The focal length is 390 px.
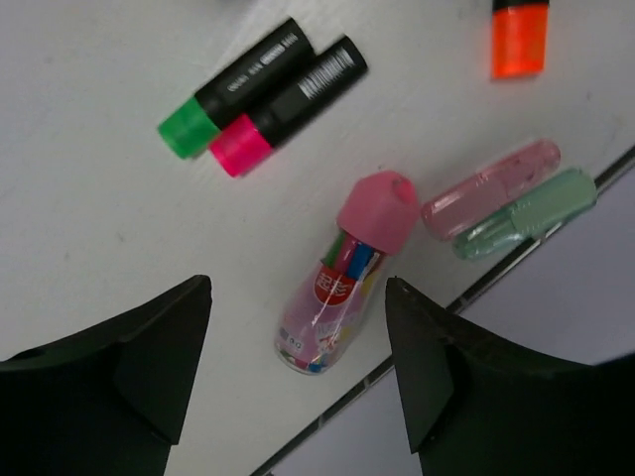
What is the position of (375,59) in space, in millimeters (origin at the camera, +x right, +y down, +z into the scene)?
(39, -108, 228)

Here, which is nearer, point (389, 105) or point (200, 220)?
point (389, 105)

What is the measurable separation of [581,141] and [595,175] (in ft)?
0.08

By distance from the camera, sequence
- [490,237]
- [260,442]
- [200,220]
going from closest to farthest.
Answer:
[490,237]
[200,220]
[260,442]

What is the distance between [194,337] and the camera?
133mm

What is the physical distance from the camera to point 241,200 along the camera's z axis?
0.26 metres

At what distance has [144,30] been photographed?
0.24 metres

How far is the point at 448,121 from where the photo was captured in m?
0.23

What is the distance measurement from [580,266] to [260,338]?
22.4 centimetres

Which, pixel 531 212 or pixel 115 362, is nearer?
pixel 115 362

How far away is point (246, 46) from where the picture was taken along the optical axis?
23.3 cm

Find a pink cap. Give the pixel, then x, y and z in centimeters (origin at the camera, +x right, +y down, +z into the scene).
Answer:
(241, 146), at (-4.1, -5.8, 23.6)

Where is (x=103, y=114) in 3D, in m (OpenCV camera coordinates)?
(-0.136, -0.084, 0.254)

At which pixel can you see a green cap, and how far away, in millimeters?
(190,128), 235 millimeters

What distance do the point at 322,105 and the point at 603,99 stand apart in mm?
162

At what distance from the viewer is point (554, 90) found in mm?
223

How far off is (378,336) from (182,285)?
0.606ft

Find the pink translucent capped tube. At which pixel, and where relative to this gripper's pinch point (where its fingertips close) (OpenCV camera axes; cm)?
(347, 273), offset (2.7, 0.1, 7.7)

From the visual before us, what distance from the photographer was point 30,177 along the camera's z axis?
0.895 feet

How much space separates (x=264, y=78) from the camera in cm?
22.5
